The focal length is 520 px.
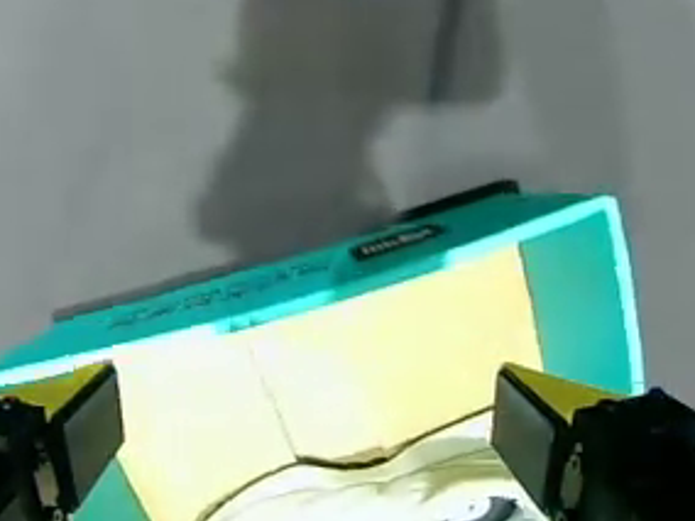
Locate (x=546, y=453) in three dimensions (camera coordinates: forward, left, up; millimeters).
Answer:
(93, -39, -39)

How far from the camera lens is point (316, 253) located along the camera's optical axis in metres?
0.36

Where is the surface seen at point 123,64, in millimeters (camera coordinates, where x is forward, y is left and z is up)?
(345, 170, 144)

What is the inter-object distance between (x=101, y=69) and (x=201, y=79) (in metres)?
0.08

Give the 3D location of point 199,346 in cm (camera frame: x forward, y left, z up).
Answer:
(37.0, 10.8, -6.5)

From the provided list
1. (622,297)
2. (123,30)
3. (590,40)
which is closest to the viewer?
(622,297)

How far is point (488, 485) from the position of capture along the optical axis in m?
0.32

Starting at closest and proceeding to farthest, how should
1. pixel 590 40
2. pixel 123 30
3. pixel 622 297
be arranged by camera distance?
pixel 622 297 → pixel 123 30 → pixel 590 40

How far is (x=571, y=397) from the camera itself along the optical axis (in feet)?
0.33

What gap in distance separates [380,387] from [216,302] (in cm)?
16.2

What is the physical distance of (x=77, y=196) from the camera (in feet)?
1.17

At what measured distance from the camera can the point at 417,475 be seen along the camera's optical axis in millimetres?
346

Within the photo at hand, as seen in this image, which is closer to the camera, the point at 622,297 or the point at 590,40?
the point at 622,297

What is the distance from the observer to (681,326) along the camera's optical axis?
1.390 feet

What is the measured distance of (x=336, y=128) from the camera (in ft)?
1.20

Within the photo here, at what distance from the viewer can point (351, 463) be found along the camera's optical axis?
397 millimetres

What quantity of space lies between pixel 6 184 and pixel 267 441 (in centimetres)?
29.1

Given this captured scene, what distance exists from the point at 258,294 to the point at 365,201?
0.443 ft

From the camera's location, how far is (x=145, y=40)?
1.129 ft

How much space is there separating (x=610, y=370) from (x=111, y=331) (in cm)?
30.2

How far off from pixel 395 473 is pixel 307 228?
0.660 ft

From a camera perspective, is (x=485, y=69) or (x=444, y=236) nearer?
(x=444, y=236)
